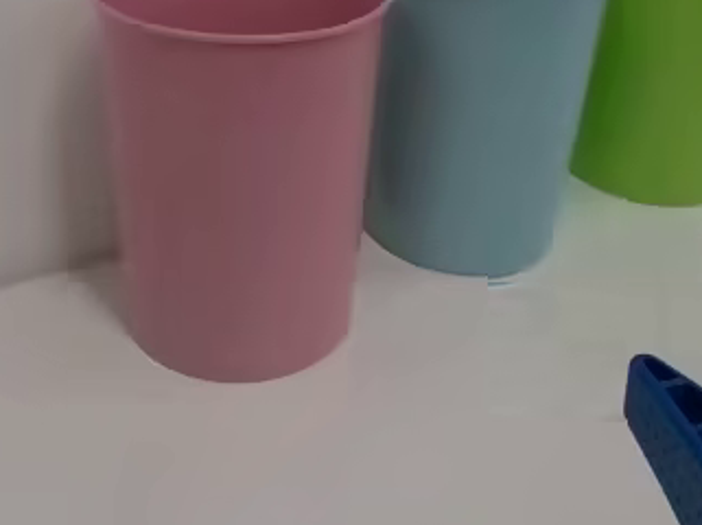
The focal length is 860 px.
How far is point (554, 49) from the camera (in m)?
0.551
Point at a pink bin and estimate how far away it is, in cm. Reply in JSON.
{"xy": [241, 125], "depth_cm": 43.9}
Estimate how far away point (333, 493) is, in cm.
44.3
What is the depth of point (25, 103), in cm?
55.6
